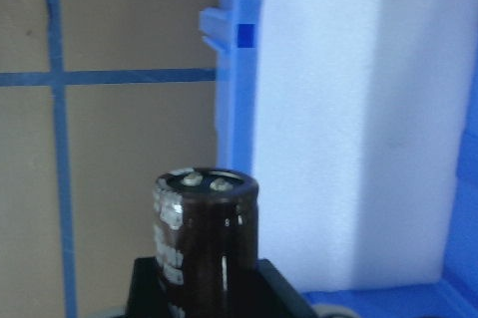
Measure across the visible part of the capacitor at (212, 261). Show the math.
Actual span ≈ 3.0 cm
Edge pixels: (156, 261), (255, 261)
Apparent span = 255 - 156 = 99 px
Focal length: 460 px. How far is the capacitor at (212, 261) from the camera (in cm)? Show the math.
Distance = focal length * actual span / apparent span = 460 * 3.0 / 99 = 13.9 cm
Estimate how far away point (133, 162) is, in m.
0.354
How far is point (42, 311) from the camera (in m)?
0.381
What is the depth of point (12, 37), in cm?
32.8
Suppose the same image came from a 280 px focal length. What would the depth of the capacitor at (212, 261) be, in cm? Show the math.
Distance = focal length * actual span / apparent span = 280 * 3.0 / 99 = 8.5 cm
